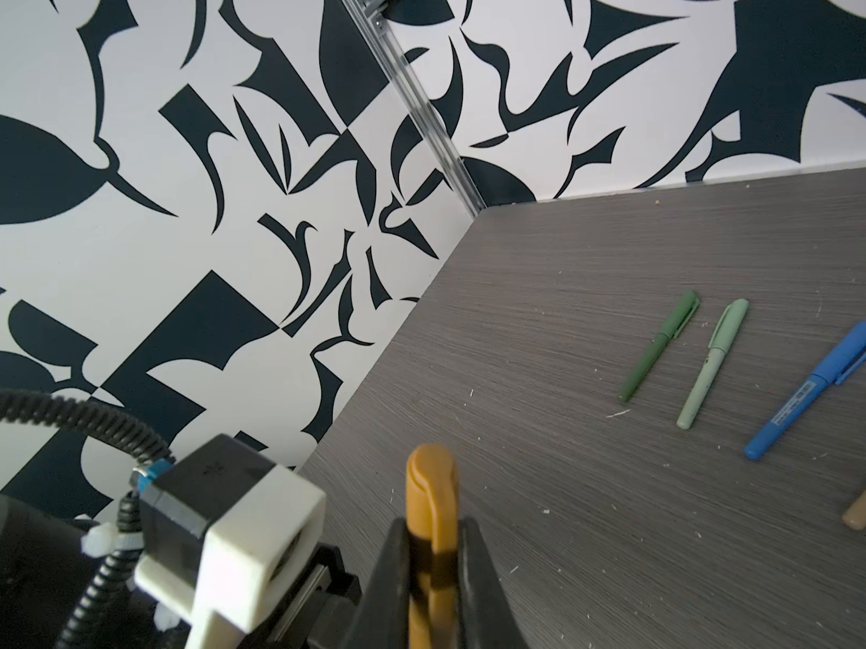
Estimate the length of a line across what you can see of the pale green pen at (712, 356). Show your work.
True size ≈ 13.8 cm
Edges: (678, 426), (741, 298)
Size in pixels = sqrt((741 - 678)^2 + (426 - 298)^2) = 143 px
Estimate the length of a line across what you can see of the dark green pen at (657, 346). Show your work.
True size ≈ 13.7 cm
Edges: (621, 400), (695, 293)
Size in pixels = sqrt((695 - 621)^2 + (400 - 293)^2) = 130 px
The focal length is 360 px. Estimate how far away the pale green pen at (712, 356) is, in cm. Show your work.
Depth = focal length * true size / size in pixels = 360 * 13.8 / 143 = 34.7 cm
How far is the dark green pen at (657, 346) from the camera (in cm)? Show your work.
Depth = focal length * true size / size in pixels = 360 * 13.7 / 130 = 37.9 cm
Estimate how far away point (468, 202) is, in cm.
82.6
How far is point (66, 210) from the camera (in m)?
0.455
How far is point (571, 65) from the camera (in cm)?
51.4
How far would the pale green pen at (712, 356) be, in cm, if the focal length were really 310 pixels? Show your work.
Depth = focal length * true size / size in pixels = 310 * 13.8 / 143 = 29.9 cm
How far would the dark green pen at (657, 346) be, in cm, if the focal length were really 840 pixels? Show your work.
Depth = focal length * true size / size in pixels = 840 * 13.7 / 130 = 88.5 cm
